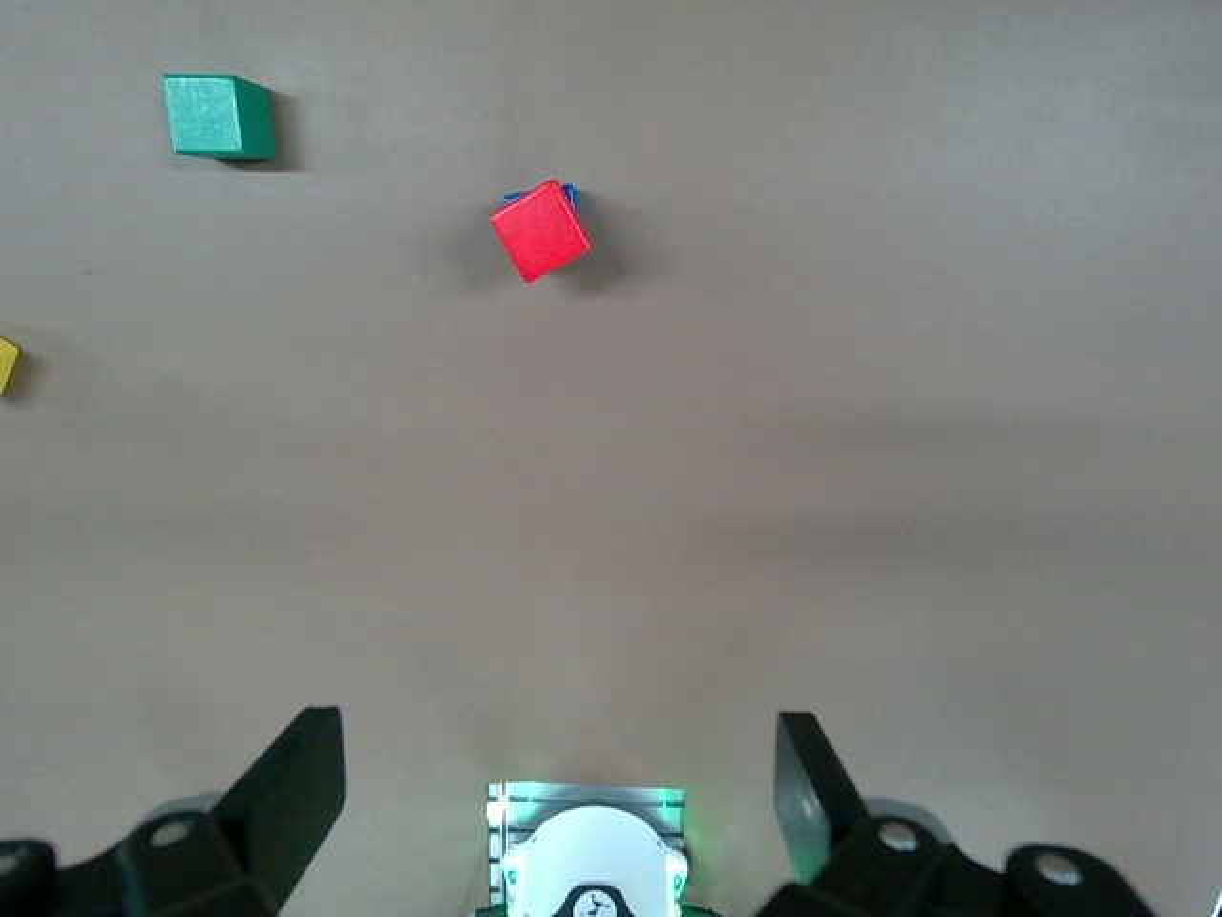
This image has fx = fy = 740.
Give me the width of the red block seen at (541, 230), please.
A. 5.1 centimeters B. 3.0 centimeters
A.
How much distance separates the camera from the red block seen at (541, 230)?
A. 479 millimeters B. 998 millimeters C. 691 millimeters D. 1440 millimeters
A.
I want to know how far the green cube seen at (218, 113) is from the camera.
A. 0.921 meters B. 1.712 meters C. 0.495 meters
C.
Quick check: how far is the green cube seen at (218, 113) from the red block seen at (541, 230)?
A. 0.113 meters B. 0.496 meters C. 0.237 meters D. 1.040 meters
C.
